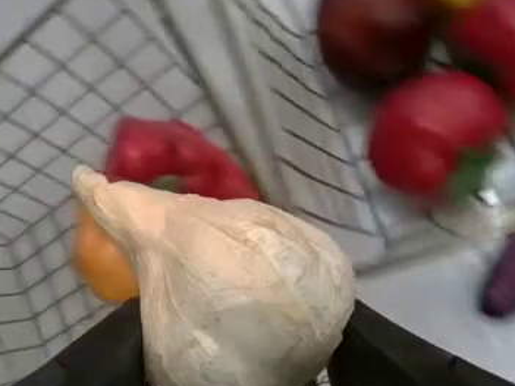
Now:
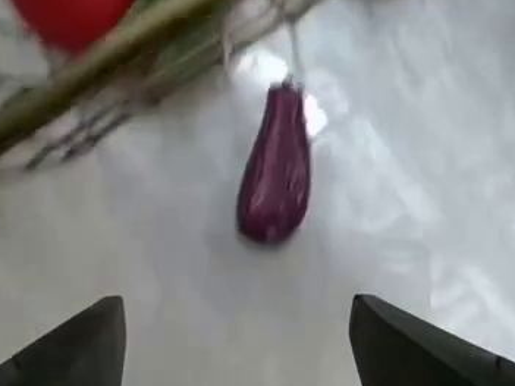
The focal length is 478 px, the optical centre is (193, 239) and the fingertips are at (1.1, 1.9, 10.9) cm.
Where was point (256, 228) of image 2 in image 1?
[491, 307]
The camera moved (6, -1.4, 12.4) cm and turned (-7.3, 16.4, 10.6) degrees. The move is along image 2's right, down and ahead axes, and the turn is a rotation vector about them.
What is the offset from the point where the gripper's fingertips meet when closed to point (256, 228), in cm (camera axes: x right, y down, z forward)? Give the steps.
Same point in image 1: (491, 307)
Lens distortion: small
Corrected for the turn = (491, 307) rotated by (7.3, -16.4, -10.6) degrees = (327, 204)
Shift in x = 327 - 256 = 71 px
Pixels from centre = 327 - 193 = 134 px
Depth = (focal length · move right - pixels from centre · move ahead) / shift = (478 · 6 - 134 · 12.4) / 71 = (2868 - 1661.6) / 71 = 1206.4 / 71 = 17.0 cm
Right of the camera = (x - centre x) · depth / focal length = (256 - 193) · 17.0 / 478 = 2.2 cm
Down from the camera = (y - centre y) · depth / focal length = (228 - 239) · 17.0 / 478 = -0.4 cm
Offset = (right, down, depth) - fingertips = (2.2, -0.4, 17.0) - (1.1, 1.9, 10.9) = (1.1, -2.3, 6.1) cm
Between the fingers? no
